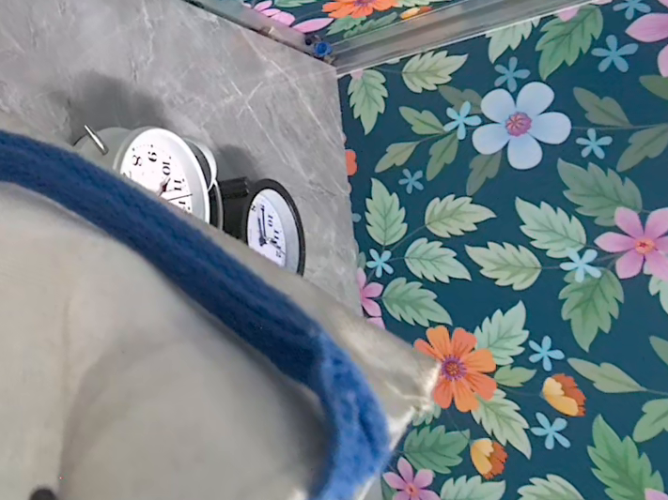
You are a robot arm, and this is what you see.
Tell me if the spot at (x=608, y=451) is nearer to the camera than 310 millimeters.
no
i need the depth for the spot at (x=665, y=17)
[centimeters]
about 74.0 centimeters
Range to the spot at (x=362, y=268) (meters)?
about 0.865 meters
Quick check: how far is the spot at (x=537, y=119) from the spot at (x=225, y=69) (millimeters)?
about 346 millimeters
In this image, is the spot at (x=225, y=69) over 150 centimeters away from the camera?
no
